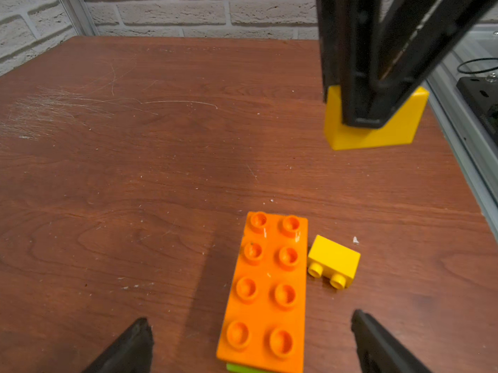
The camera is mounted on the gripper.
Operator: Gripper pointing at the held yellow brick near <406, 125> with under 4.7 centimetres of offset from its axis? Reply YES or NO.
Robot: NO
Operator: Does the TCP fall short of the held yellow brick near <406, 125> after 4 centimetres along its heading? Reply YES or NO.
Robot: NO
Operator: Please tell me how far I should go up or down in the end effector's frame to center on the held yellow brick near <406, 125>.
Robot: 6.7 centimetres up
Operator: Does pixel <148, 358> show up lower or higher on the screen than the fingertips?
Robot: lower
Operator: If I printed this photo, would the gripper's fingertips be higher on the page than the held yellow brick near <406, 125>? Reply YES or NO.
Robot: NO
